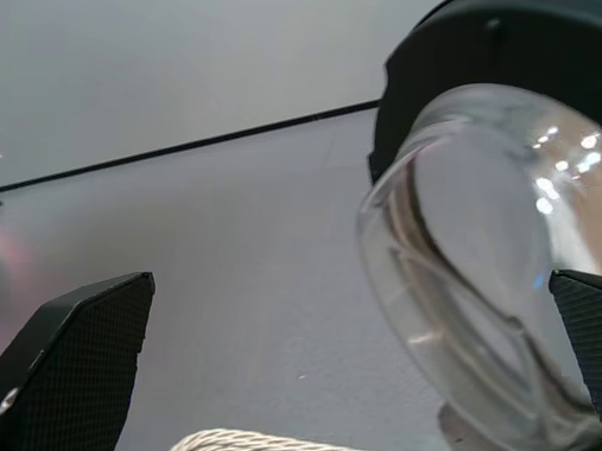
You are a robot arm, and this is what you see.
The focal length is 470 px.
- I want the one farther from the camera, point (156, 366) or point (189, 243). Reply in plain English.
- Point (189, 243), I'd say.
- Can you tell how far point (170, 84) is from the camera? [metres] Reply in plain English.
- 1.89m.
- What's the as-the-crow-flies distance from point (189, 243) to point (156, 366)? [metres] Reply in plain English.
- Straight line: 0.47m.
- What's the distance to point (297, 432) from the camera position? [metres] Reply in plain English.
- About 0.78m from the camera.
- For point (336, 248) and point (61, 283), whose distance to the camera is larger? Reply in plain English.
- Point (61, 283) is further.
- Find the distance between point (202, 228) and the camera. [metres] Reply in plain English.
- I'd say 1.47m.
